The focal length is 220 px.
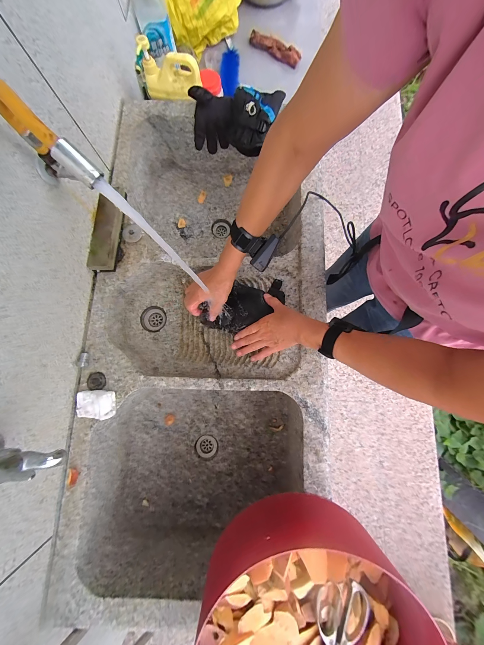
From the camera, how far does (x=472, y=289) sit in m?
0.19

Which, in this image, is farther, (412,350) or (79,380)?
(79,380)

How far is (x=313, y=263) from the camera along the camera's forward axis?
20.71 inches

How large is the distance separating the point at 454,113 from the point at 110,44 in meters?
0.80

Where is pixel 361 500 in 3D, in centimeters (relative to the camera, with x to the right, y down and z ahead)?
(60.2, 89.6, 112.0)

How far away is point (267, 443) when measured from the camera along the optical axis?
641mm

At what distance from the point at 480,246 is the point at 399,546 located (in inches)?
61.15

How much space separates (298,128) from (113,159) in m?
0.52

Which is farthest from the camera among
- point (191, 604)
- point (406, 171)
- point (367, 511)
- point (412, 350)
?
point (367, 511)

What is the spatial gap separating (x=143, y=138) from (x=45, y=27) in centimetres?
25.9

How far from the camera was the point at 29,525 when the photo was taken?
384 millimetres

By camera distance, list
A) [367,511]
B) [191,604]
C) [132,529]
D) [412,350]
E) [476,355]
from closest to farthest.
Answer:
[476,355] → [412,350] → [191,604] → [132,529] → [367,511]

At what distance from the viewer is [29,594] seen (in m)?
0.39

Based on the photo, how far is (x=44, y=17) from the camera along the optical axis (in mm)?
368

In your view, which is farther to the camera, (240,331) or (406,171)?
(240,331)

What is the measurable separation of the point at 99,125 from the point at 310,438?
2.771 feet

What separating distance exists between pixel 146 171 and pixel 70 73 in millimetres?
246

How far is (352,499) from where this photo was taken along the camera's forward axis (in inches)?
44.21

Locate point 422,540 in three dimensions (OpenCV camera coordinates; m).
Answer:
(0.865, 1.045, 1.066)

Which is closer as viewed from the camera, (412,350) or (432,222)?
(432,222)

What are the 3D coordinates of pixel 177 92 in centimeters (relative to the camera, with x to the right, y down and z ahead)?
(-17.3, -61.8, 59.8)

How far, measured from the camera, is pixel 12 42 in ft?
1.06

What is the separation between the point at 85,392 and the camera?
461mm
